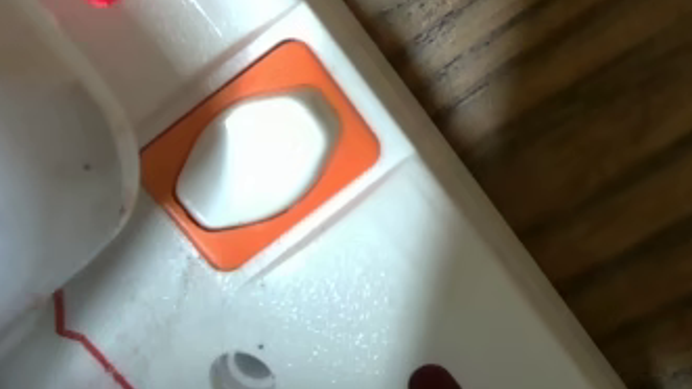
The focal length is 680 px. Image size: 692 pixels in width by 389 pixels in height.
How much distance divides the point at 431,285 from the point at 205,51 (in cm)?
3.4

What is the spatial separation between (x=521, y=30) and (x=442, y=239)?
0.030 metres

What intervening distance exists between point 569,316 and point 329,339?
0.034 metres

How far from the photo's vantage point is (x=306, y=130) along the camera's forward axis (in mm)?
70

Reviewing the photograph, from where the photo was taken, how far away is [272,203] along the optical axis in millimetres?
71

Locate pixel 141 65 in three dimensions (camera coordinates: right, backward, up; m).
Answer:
(-0.020, -0.069, 0.013)

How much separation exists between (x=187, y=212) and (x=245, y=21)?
2.0 cm

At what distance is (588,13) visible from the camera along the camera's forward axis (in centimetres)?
8.1

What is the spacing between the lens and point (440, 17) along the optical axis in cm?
8.5

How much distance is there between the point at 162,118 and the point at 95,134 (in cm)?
1.6

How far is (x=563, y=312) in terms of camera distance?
85 millimetres

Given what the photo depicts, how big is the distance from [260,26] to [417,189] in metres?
0.023

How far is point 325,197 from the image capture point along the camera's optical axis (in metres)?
0.072

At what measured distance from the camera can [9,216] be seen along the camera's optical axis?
0.048 meters

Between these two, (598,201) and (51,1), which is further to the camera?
(598,201)

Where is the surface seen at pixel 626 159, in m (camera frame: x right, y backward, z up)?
(0.037, -0.085, 0.005)

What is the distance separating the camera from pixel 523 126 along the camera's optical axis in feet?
0.284

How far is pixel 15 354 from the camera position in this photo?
82mm

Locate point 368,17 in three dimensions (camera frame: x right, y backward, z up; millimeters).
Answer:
(3, -87, 22)
